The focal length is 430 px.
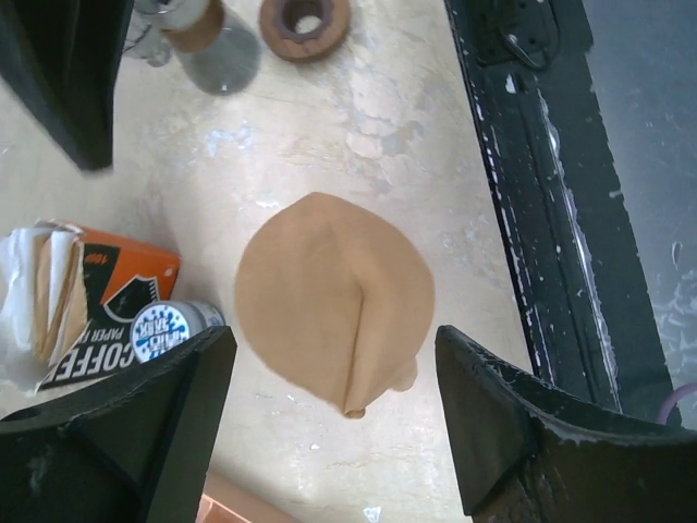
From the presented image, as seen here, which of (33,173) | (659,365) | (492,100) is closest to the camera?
(659,365)

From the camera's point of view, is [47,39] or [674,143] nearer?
[47,39]

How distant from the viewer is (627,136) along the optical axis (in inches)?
15.87

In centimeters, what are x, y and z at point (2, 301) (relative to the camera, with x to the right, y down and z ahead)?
(-31.8, 3.3, 37.9)

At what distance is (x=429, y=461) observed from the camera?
411mm

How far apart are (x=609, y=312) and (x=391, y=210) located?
229mm

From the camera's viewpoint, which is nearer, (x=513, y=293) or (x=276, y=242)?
(x=276, y=242)

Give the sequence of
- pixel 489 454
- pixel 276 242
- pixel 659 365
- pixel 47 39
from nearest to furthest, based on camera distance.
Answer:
pixel 489 454, pixel 47 39, pixel 276 242, pixel 659 365

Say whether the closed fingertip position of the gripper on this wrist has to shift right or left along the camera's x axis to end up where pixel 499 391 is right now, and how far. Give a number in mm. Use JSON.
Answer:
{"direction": "right", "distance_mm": 38}

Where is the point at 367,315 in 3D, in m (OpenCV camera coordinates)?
(0.009, 0.032, 0.273)

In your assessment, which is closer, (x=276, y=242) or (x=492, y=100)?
(x=276, y=242)

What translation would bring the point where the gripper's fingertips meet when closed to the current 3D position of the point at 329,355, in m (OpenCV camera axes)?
(-0.006, 0.026, 0.088)

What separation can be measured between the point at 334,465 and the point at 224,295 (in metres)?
0.211

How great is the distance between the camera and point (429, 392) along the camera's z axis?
41.8 centimetres

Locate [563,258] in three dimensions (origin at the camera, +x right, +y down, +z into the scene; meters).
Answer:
(0.202, -0.006, 0.405)

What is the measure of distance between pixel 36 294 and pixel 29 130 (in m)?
0.291

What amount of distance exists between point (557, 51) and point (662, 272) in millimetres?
238

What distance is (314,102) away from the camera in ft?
1.529

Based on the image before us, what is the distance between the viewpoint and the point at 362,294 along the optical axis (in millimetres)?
295

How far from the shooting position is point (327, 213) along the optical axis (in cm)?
23.2

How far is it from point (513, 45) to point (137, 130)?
0.430 m

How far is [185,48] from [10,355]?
322 millimetres

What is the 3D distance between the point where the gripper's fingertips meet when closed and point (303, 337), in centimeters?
9.2

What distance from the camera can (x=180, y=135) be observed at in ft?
1.604

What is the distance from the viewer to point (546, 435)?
64mm

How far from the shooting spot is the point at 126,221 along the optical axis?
489 mm

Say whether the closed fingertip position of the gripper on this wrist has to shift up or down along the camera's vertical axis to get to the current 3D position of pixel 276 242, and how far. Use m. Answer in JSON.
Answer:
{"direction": "up", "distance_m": 0.037}
